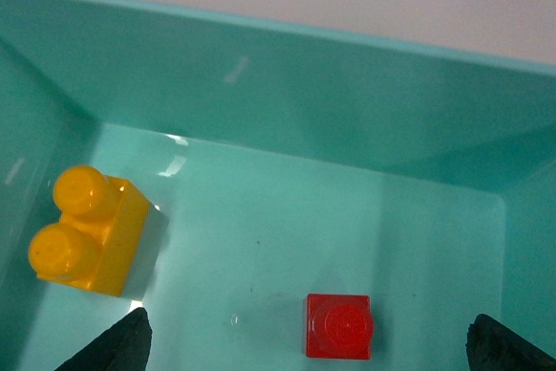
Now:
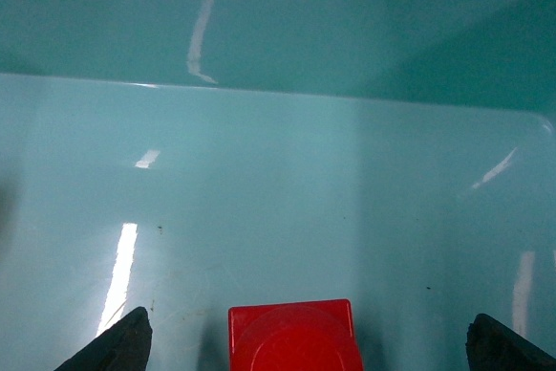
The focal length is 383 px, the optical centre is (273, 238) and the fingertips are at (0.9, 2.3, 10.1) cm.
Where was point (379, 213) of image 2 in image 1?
[389, 247]
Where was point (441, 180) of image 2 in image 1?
[430, 230]
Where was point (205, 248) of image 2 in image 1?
[284, 257]
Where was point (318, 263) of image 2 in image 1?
[350, 273]
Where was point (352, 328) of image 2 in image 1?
[369, 310]
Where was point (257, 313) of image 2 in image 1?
[324, 297]
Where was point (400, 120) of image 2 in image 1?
[408, 189]
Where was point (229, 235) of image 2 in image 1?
[299, 251]
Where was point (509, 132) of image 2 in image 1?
[477, 203]
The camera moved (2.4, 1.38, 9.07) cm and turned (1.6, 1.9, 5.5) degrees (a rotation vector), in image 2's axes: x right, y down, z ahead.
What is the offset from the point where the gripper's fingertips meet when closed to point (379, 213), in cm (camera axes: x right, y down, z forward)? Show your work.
Same point in image 1: (389, 247)
Lens distortion: small
Without the rotation = (389, 247) rotated by (-1.6, -1.9, -5.5) degrees = (376, 247)
Shift in y = 247 - 213 = 34 px
Pixels from centre = 247 - 238 = 9 px
Depth = (focal length * move down - pixels from centre * move ahead) / shift = (383 * 1.38 - 9 * 9.07) / 34 = (528.54 - 81.63) / 34 = 446.91 / 34 = 13.1 cm
Right of the camera = (x - centre x) * depth / focal length = (379 - 273) * 13.1 / 383 = 3.6 cm
Down from the camera = (y - centre y) * depth / focal length = (213 - 238) * 13.1 / 383 = -0.9 cm
Offset = (right, down, depth) - fingertips = (3.6, -0.9, 13.1) - (0.9, 2.3, 10.1) = (2.7, -3.2, 3.0) cm
Would closing now pinch that exact spot? no
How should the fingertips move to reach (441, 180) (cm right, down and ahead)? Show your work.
Same point in image 1: (430, 230)
Lens distortion: small
Without the rotation = (430, 230) rotated by (-1.6, -1.9, -5.5) degrees = (414, 227)
Shift in y = 227 - 180 = 47 px
Pixels from centre = 227 - 238 = -11 px
Depth = (focal length * move down - pixels from centre * move ahead) / shift = (383 * 1.38 - (-11) * 9.07) / 47 = (528.54 - (-99.77)) / 47 = 628.31 / 47 = 13.4 cm
Right of the camera = (x - centre x) * depth / focal length = (441 - 273) * 13.4 / 383 = 5.9 cm
Down from the camera = (y - centre y) * depth / focal length = (180 - 238) * 13.4 / 383 = -2.0 cm
Offset = (right, down, depth) - fingertips = (5.9, -2.0, 13.4) - (0.9, 2.3, 10.1) = (5.0, -4.3, 3.3) cm
Would closing now pinch that exact spot? no
